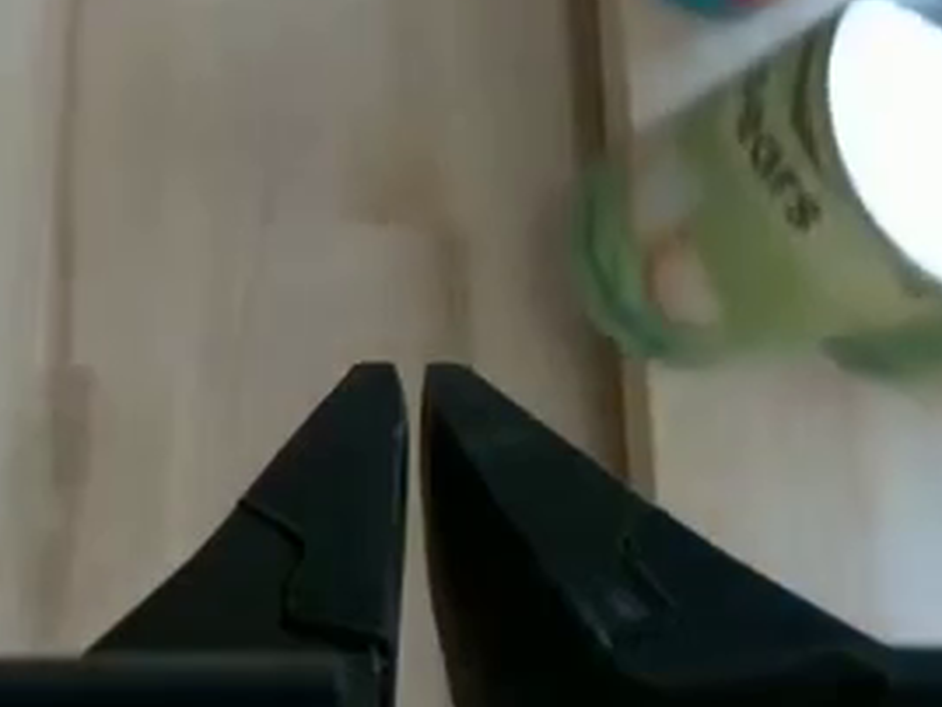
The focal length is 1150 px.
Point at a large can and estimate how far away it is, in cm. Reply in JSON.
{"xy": [849, 197], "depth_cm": 21.6}
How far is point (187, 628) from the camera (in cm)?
6.1
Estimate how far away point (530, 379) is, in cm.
34.0
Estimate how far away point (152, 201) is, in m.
0.32
